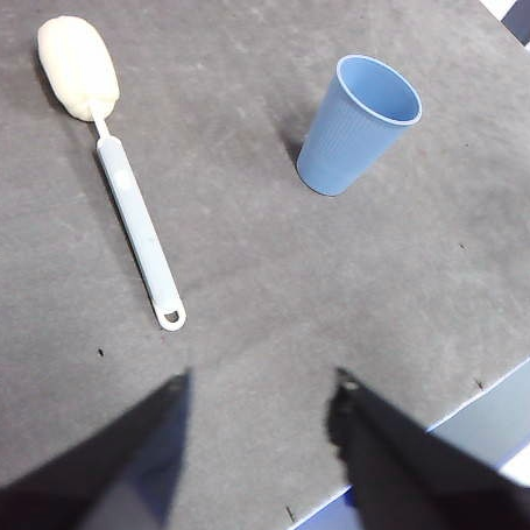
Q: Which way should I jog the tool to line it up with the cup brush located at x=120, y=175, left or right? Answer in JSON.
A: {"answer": "left"}
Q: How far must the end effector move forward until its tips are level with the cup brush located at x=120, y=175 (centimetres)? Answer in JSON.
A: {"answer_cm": 30.3}
